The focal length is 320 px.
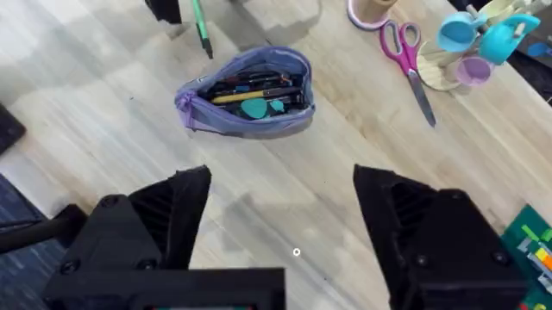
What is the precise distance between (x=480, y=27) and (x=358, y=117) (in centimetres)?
22.4

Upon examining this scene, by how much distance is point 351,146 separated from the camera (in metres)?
0.555

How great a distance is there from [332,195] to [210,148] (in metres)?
0.223

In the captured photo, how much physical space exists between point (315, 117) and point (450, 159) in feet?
0.863

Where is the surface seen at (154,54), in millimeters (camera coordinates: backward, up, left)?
(-525, 160, 208)

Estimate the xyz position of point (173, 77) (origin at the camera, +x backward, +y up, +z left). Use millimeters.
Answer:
(-526, 122, 177)

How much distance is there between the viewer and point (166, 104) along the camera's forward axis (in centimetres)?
52.1

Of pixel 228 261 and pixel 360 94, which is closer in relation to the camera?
pixel 228 261

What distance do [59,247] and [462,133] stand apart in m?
1.552

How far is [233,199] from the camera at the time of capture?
52.1 cm

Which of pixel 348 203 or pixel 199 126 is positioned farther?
pixel 348 203

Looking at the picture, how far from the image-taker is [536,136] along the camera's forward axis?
1.989 ft

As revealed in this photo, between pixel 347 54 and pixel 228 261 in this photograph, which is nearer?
pixel 228 261

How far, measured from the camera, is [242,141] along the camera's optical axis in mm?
532

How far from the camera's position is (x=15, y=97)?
49.2 centimetres

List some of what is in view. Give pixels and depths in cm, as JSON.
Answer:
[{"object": "bag", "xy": [249, 93], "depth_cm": 50.4}]

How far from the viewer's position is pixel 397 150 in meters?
0.566

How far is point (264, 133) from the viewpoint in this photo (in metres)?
0.537
